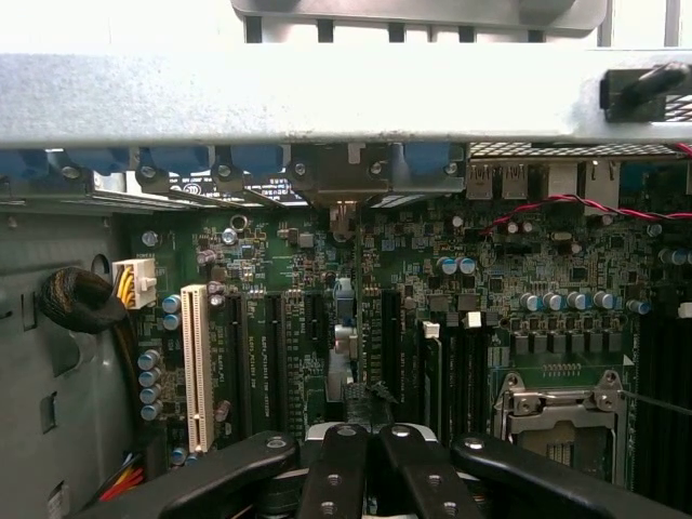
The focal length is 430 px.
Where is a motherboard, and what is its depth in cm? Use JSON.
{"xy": [487, 307], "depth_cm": 23.0}
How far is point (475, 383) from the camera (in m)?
0.230
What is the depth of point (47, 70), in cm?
7.1
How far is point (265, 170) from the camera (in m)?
0.107
